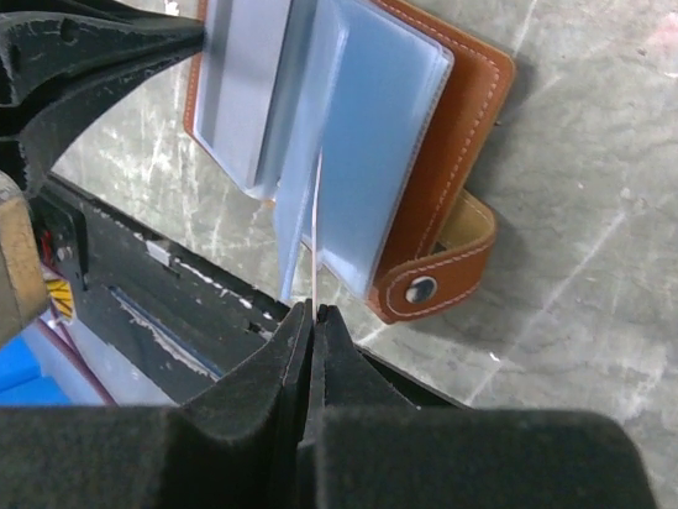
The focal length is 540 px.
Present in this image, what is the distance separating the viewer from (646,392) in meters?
0.151

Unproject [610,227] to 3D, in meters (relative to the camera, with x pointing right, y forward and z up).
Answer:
(0.074, 0.145, 0.007)

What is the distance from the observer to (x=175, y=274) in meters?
0.339

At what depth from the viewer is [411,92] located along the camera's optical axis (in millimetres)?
151

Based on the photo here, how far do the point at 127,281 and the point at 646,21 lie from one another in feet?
1.197

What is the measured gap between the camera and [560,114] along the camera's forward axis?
146mm

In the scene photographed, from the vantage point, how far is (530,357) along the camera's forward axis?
17.5 centimetres

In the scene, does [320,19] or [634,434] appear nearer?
[634,434]

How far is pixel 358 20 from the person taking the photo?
0.162 meters

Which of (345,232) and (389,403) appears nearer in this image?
(389,403)

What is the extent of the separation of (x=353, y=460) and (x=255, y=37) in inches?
7.86

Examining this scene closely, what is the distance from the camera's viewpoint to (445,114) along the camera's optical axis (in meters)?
0.156

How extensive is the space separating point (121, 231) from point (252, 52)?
0.220 metres

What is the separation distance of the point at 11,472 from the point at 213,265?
0.281 m

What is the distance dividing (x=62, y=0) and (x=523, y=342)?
0.208 meters

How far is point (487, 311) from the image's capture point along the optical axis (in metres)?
0.181

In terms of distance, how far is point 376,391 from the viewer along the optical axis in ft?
0.272

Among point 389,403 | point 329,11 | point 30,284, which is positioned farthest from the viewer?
point 329,11

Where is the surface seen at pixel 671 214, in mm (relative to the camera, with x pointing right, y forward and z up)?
(84, 134, 10)

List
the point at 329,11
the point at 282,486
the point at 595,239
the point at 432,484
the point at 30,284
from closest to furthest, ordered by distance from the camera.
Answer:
the point at 432,484 → the point at 282,486 → the point at 30,284 → the point at 595,239 → the point at 329,11

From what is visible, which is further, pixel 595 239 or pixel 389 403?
pixel 595 239

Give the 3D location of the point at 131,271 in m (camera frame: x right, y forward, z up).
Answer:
(-0.150, 0.387, -0.012)

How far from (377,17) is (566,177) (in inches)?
2.83
